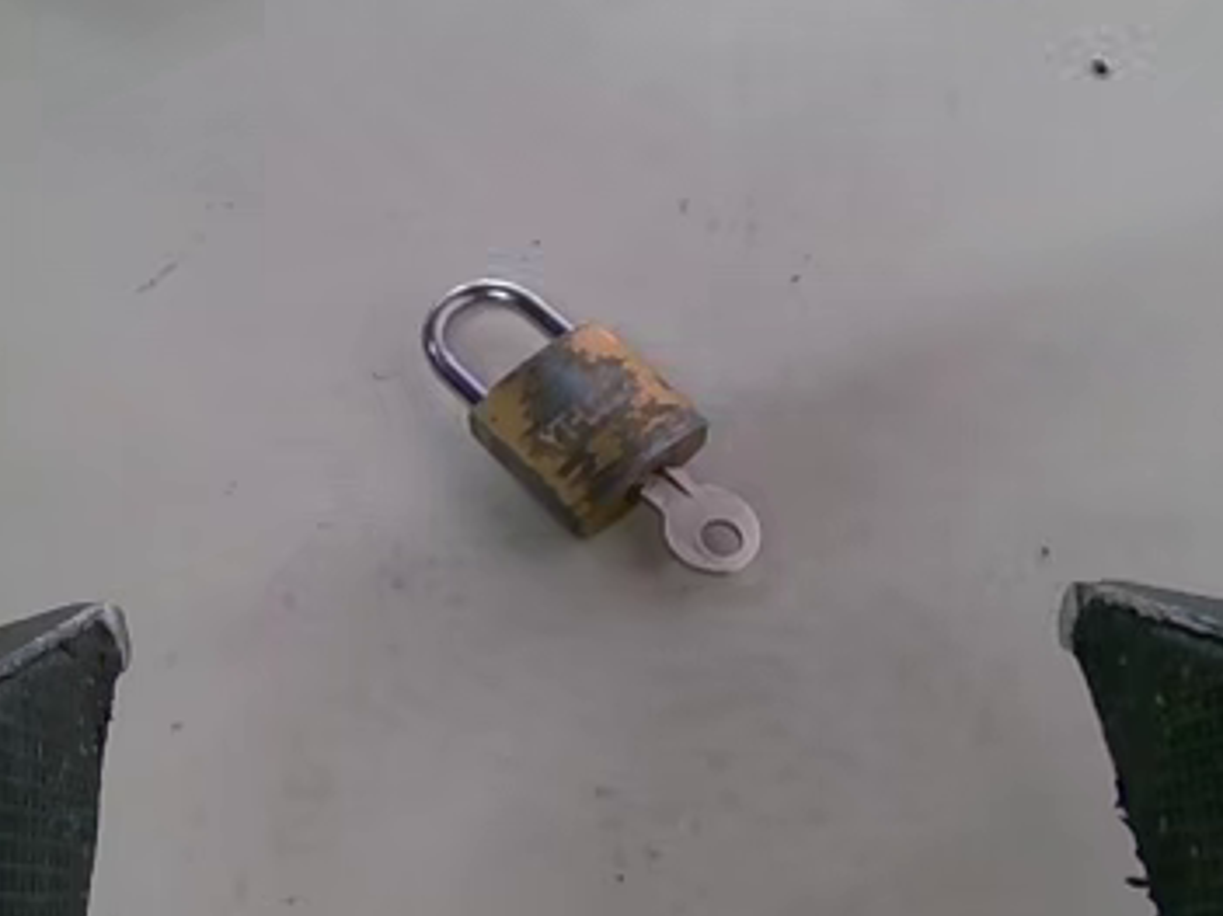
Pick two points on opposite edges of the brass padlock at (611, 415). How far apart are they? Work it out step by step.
True size ≈ 2.4 cm
Endpoints: (535, 492), (653, 373)
Size in pixels = √((653 − 535)² + (492 − 373)²) = 168 px
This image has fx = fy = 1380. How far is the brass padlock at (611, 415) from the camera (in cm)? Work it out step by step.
Distance from the camera = focal length × true size ÷ size in pixels = 1380 × 2.4 ÷ 168 = 19.7 cm
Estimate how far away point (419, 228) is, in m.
0.219
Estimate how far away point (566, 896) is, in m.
0.167
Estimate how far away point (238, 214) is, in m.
0.223
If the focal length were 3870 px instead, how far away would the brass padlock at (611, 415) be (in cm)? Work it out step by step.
Distance from the camera = focal length × true size ÷ size in pixels = 3870 × 2.4 ÷ 168 = 55.3 cm
